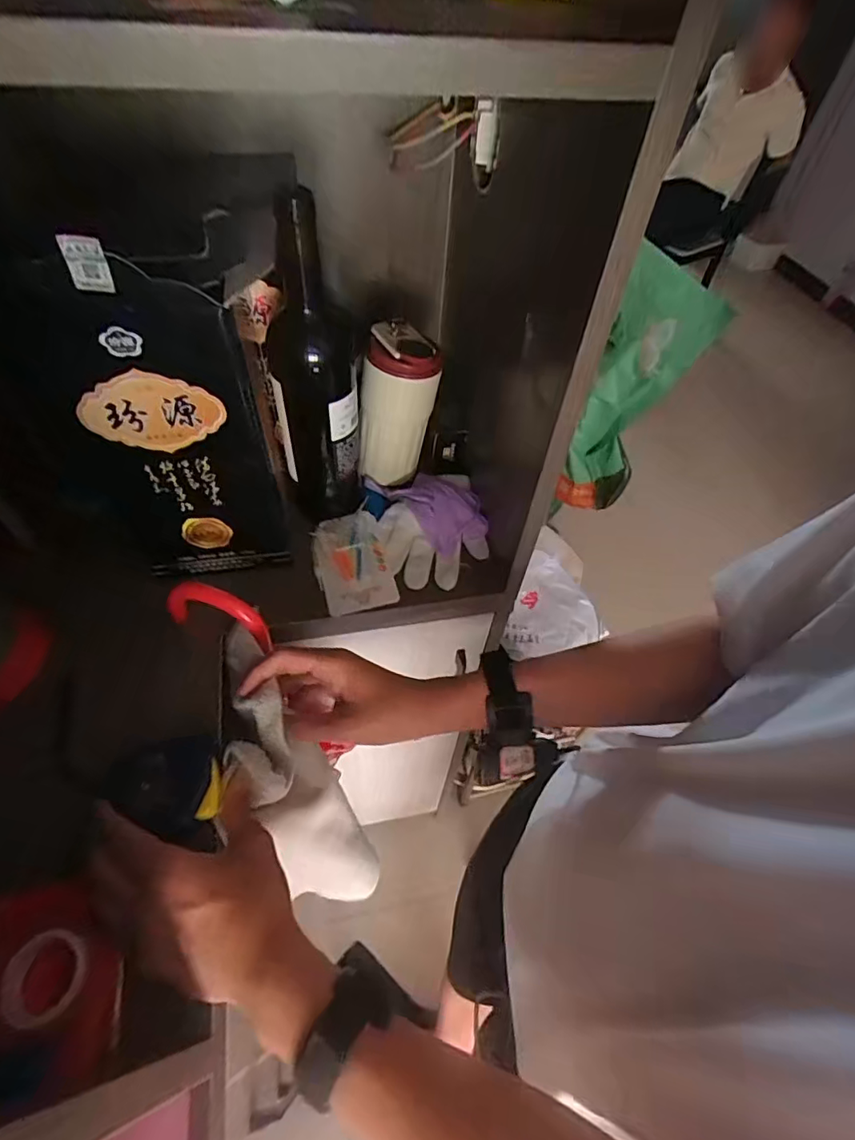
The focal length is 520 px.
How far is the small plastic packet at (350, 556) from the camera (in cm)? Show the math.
Endpoints: (335, 518), (367, 610)
True size ≈ 9.9 cm
Size in the image = √((367 - 335)² + (610 - 518)²) = 97 px
Depth = focal length · true size / size in the image = 520 · 9.9 / 97 = 53.1 cm
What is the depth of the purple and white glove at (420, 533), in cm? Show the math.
Endpoints: (377, 531), (488, 531)
True size ≈ 11.9 cm
Size in the image = 488 - 377 = 111 px
Depth = focal length · true size / size in the image = 520 · 11.9 / 111 = 55.7 cm
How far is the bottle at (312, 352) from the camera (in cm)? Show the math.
Endpoints: (293, 187), (327, 520)
True size ≈ 30.4 cm
Size in the image = √((327 - 293)² + (520 - 187)²) = 335 px
Depth = focal length · true size / size in the image = 520 · 30.4 / 335 = 47.2 cm
